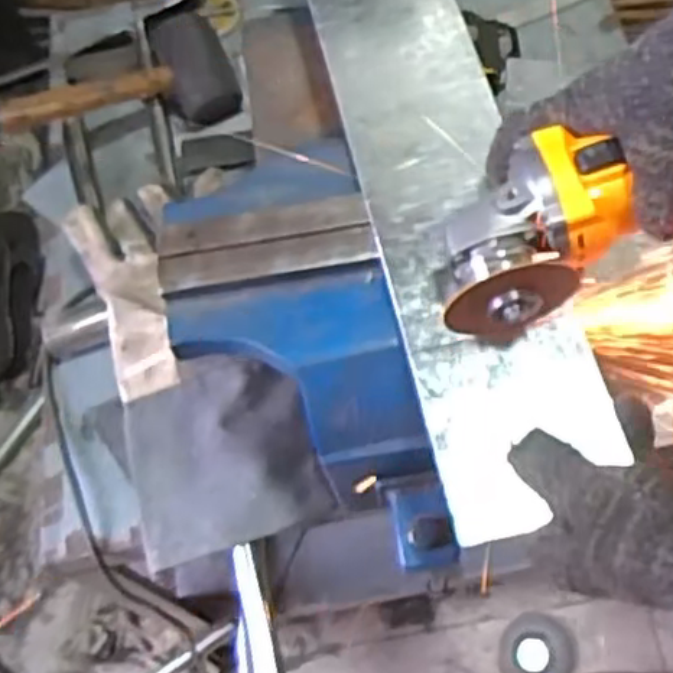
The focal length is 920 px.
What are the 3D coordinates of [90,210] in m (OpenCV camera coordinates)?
(-0.211, -0.110, 0.808)

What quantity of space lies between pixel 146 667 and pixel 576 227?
94.8 cm

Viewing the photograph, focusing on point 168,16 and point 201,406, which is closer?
point 201,406

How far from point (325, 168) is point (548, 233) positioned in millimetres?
177

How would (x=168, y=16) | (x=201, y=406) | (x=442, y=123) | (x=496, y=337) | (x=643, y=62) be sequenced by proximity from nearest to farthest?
(x=643, y=62), (x=496, y=337), (x=442, y=123), (x=201, y=406), (x=168, y=16)

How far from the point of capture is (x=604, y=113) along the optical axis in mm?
470

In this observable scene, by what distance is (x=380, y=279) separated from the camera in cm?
55.6

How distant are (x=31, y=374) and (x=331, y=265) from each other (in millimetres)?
973

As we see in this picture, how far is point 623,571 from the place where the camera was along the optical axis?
1.408ft

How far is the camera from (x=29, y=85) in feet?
5.433

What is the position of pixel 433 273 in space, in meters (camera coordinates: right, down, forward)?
(0.058, -0.037, 0.541)

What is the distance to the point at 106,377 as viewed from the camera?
0.828m

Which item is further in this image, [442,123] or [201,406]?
[201,406]

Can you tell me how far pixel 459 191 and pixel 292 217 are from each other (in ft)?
0.345

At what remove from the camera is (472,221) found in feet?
1.603

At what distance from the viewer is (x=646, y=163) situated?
1.471 feet

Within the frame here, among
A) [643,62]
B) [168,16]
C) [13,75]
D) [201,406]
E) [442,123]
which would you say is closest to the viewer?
[643,62]

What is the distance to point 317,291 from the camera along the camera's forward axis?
0.559m

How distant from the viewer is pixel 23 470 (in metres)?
1.367

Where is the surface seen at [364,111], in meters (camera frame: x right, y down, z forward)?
(0.019, -0.147, 0.593)

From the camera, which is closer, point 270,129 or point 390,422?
point 390,422

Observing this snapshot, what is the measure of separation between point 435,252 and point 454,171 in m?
0.058

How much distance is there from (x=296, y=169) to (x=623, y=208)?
220mm
